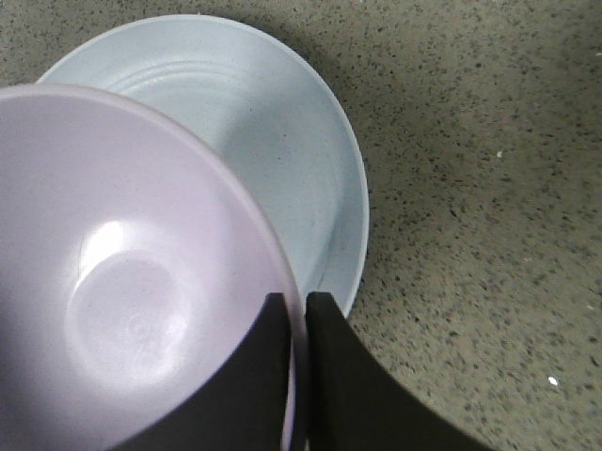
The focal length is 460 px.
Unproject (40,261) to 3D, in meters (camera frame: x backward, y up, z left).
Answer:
(-0.155, -0.017, 0.086)

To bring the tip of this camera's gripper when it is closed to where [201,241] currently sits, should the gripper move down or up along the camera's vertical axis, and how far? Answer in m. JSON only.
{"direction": "up", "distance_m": 0.020}

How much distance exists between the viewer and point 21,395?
5.90 inches

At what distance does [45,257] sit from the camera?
0.155 m

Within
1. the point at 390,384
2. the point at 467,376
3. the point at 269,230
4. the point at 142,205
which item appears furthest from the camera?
the point at 467,376

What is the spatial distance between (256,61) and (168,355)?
0.155m

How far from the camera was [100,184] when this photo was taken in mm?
147

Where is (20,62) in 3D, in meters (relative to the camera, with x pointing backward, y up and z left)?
(-0.314, 0.100, 0.188)

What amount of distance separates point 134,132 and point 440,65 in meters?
0.177

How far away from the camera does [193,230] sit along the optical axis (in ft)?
0.483

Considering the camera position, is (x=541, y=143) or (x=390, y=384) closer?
(x=390, y=384)

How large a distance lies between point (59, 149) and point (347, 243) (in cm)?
12.7

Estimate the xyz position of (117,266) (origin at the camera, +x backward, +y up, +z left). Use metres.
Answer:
(-0.158, -0.019, 0.062)

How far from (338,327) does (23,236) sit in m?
0.112

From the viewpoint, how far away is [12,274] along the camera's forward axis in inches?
6.00

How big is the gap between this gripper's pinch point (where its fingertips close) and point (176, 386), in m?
0.058

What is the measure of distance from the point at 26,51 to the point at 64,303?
23.3 cm

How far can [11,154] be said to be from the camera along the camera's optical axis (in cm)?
13.5

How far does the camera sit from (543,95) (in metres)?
0.233

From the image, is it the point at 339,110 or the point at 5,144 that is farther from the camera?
the point at 339,110

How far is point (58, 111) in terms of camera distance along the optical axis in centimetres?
12.4

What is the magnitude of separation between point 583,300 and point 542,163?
0.216 ft

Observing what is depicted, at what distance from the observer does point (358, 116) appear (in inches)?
9.89

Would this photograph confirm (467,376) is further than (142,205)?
Yes

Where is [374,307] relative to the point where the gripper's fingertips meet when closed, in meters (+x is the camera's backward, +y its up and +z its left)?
(-0.110, -0.018, -0.036)

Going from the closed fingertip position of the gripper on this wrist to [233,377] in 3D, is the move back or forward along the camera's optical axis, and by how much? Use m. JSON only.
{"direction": "back", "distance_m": 0.042}

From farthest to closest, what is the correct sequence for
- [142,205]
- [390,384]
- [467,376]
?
[467,376] > [142,205] > [390,384]
